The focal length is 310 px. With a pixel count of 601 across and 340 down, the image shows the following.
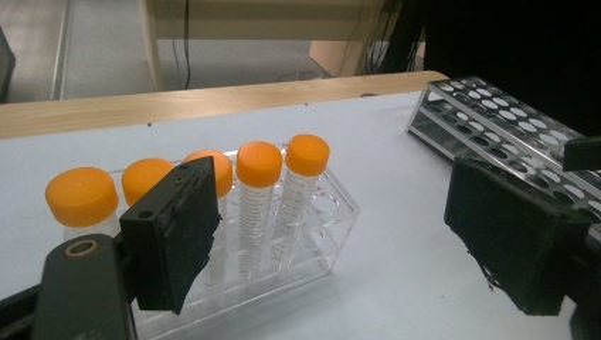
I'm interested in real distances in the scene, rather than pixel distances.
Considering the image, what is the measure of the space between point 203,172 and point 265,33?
5.216 ft

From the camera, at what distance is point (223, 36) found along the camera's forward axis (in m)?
1.446

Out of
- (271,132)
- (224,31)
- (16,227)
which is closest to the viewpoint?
(16,227)

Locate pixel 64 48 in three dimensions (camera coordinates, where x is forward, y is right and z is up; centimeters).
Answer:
(185.2, -143.0, 73.6)

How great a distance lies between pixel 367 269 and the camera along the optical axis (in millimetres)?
246

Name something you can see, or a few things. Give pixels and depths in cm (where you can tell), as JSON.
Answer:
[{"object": "metal wire rack", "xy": [498, 119]}, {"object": "tubes", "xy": [258, 199], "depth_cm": 14.8}]

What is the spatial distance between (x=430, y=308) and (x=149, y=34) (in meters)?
1.534

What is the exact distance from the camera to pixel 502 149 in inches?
13.02

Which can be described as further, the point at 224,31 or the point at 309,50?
the point at 309,50

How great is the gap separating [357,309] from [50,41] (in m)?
2.473

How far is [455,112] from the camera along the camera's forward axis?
1.192ft

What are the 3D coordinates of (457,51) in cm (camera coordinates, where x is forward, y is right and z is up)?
(130.9, 67.2, 50.7)

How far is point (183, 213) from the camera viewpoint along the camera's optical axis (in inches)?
2.73

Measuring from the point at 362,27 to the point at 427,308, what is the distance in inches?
68.10

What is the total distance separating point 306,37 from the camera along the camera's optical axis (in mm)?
1616

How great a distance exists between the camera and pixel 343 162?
34.6cm

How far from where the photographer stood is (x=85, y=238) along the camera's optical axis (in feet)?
0.201

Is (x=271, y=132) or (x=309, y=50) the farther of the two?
(x=309, y=50)
